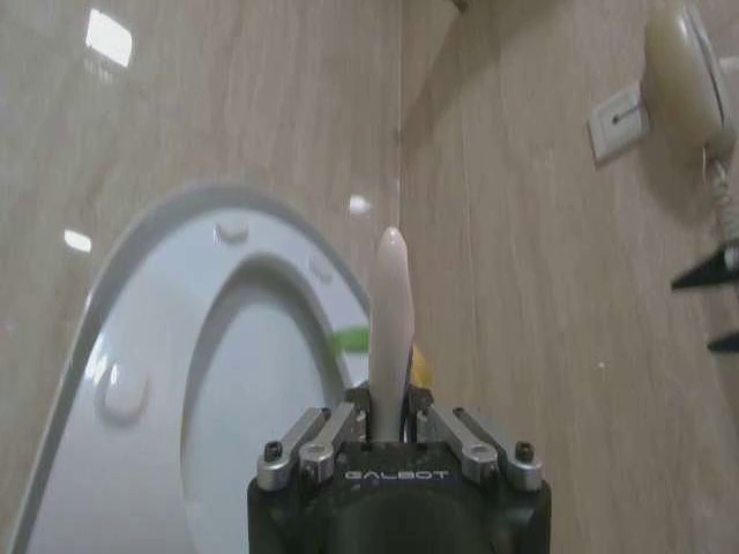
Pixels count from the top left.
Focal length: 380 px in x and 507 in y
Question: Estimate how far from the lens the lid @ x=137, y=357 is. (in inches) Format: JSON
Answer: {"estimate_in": 13.2}

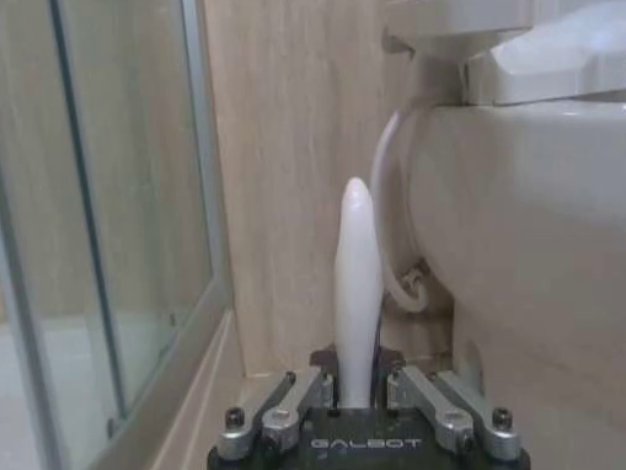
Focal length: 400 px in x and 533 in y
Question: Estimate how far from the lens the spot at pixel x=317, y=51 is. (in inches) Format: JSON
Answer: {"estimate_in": 27.2}

